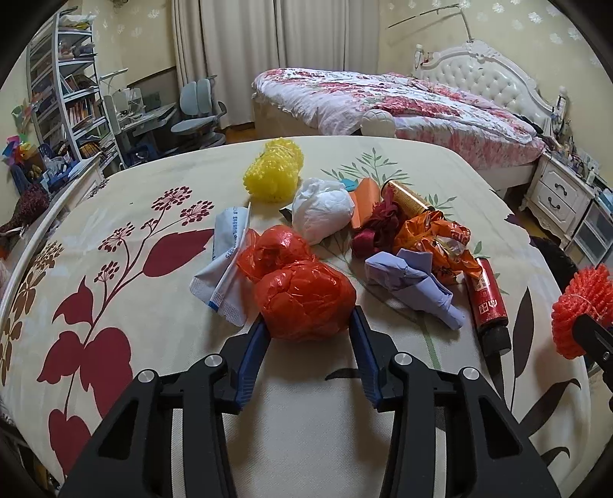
Input: hey which is further back, the white-blue wrapper at <226, 261> or point <351, 413>
A. the white-blue wrapper at <226, 261> B. point <351, 413>
Output: A
Input: Which of the orange wrapper at <433, 238> and the gold can at <406, 197> is the camera farther from?
A. the gold can B. the orange wrapper
Output: A
Input: What's the distance to the white bag at <322, 211> from the camera position?
A. 16.3 centimetres B. 7.9 centimetres
Output: A
Input: I'm wondering how far the white bag at <322, 211> is from the crumpled red plastic bag at <307, 299>.
A. 0.7 centimetres B. 1.6 centimetres C. 3.5 centimetres D. 7.8 centimetres
Output: D
Input: The red can at <489, 303> is how far from the camera?
A. 11.7 centimetres B. 3.2 centimetres C. 22.5 centimetres D. 6.1 centimetres
Output: A
Input: In this picture, how far from the camera is the crumpled red plastic bag at <307, 299>?
A. 62.5 centimetres B. 10.5 centimetres C. 34.5 centimetres D. 19.1 centimetres
Output: B
Input: What's the depth of the flowered table at <134, 307> in this frame?
A. 47.0 centimetres B. 14.8 centimetres C. 26.3 centimetres D. 83.8 centimetres
Output: B
Input: Which is farther from the spot the photo was taken from, point <265, 380> or point <178, 104>?
A. point <265, 380> B. point <178, 104>
Output: B
